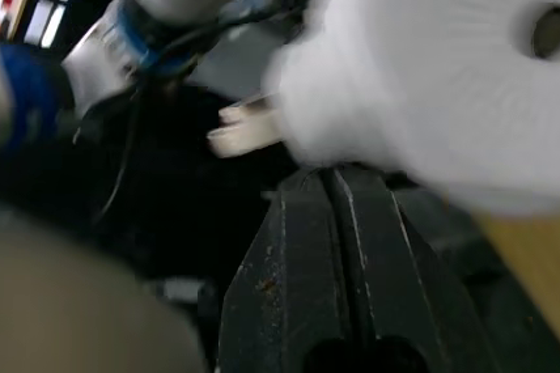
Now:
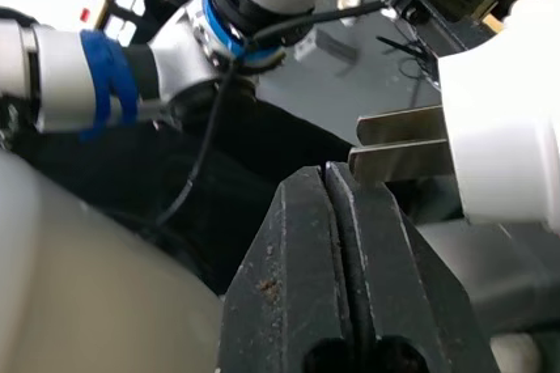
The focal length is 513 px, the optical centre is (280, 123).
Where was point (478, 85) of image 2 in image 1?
moved
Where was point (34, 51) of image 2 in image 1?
out of view
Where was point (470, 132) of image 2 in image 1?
moved
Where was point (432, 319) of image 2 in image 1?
on the gripper
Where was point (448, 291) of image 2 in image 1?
on the gripper
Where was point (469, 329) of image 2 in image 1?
on the gripper
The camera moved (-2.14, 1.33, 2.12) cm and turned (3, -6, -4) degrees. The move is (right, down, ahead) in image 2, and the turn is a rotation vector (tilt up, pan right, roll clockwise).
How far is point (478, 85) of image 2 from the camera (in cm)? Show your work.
Same point in image 1: it moved, so can't triangulate
Depth: about 7.6 cm
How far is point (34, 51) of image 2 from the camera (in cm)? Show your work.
Same point in image 1: out of view, so can't triangulate
Depth: about 30.1 cm
